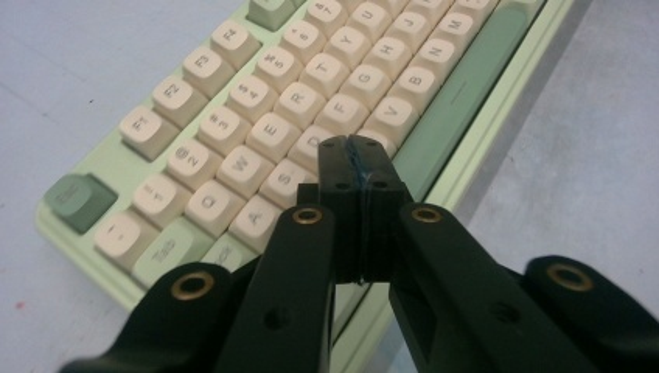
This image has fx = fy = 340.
Seen from the camera, the letter keys at 300,106 lies at a depth of 14 cm.
Measured from the camera, pixel 78,52 is 22 cm away.
In this image, the depth of pixel 260,177 is roughly 13 cm.
From the lens, pixel 294,97 is about 14 cm away.
